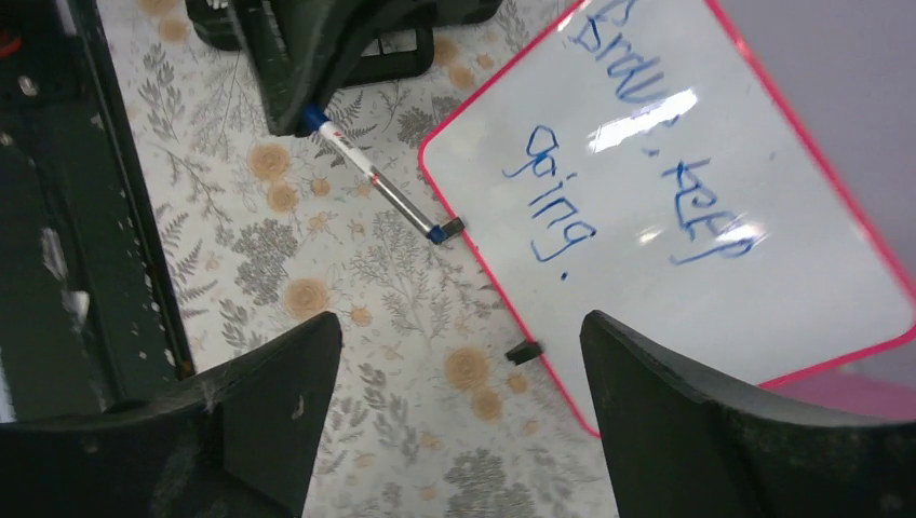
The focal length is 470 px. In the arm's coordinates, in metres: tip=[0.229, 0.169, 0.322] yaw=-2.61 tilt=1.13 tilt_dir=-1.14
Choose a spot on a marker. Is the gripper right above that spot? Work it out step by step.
Marker: at (358, 161)
Where the gripper would land: (395, 362)
Gap right in the image ≈ -0.039 m
Gap up in the image ≈ 0.105 m
Image right, in the arm's axes = (cos(yaw), sin(yaw)) = (cos(-2.61), sin(-2.61)) = (-0.862, -0.507)
Image up, in the arm's axes = (-sin(yaw), cos(yaw)) = (0.507, -0.862)
Move = gap right × image right + gap up × image up = -0.039 × (-0.862, -0.507) + 0.105 × (0.507, -0.862) = (0.087, -0.071) m
Target = tip + move = (0.229, 0.169) + (0.087, -0.071) = (0.316, 0.098) m
Length of the move = √(0.087² + (-0.071)²) = 0.112 m
Lined up (within 0.02 m)? 0.112 ≥ 0.02, so no
